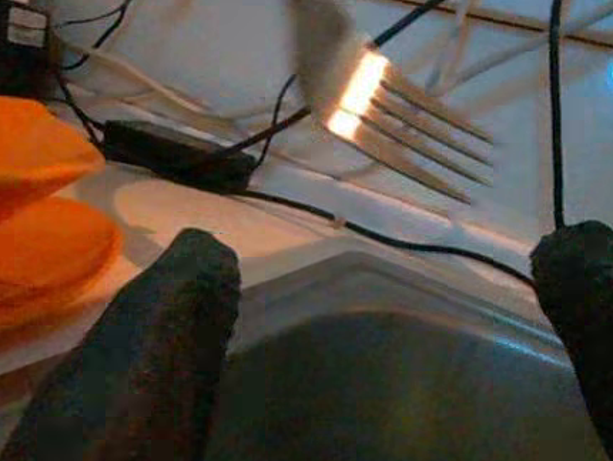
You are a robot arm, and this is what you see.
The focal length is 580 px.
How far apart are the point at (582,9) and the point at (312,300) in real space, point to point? 258 millimetres
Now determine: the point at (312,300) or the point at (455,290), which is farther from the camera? The point at (455,290)
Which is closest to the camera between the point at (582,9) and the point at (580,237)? The point at (580,237)
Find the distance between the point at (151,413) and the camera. 65 millimetres
